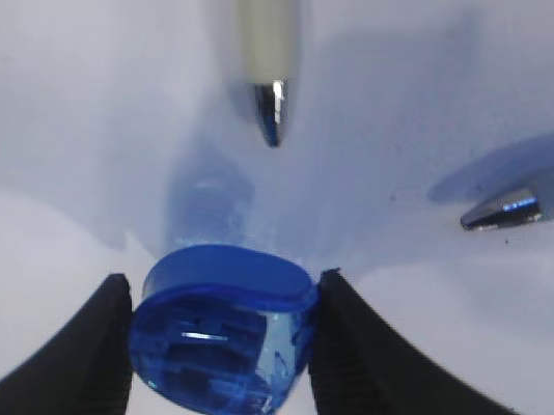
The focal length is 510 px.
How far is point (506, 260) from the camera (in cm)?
13.7
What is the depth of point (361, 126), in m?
0.12
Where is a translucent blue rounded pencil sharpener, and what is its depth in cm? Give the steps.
Position in the image: (223, 329)
Endpoints: (137, 309), (310, 352)
Span in the image = √((310 − 137)² + (352 − 309)²) = 178 px
Actual span ≈ 3.8 cm
Distance from the camera = focal length × actual span / span in the image = 510 × 3.8 / 178 = 10.9 cm
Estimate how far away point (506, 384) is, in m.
0.16
